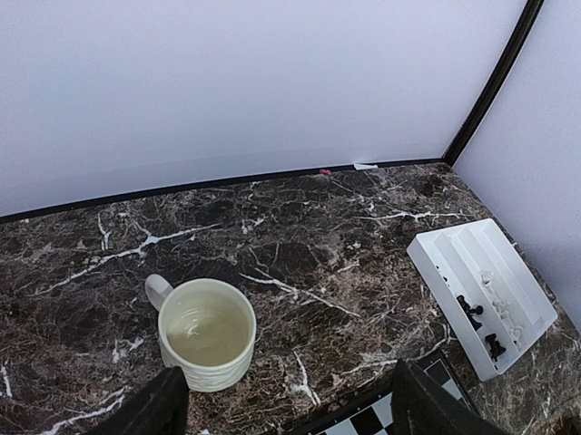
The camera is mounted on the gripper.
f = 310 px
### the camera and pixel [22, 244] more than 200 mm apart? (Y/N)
Y

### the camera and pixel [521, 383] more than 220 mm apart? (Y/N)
Y

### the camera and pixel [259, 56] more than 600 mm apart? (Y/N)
N

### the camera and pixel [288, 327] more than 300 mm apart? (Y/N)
Y

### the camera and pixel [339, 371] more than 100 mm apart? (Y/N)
Y

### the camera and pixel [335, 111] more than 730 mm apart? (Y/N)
N

